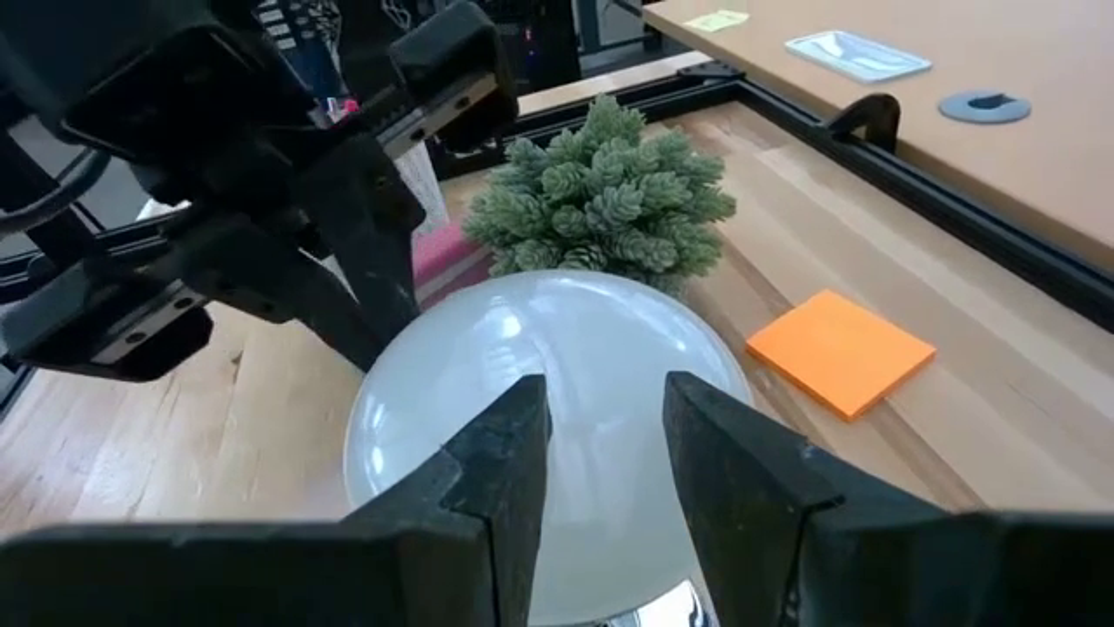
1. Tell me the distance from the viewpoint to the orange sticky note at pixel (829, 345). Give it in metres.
0.339 m
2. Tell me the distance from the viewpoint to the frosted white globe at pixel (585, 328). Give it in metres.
0.149 m
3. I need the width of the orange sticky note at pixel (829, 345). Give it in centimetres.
7.4 cm
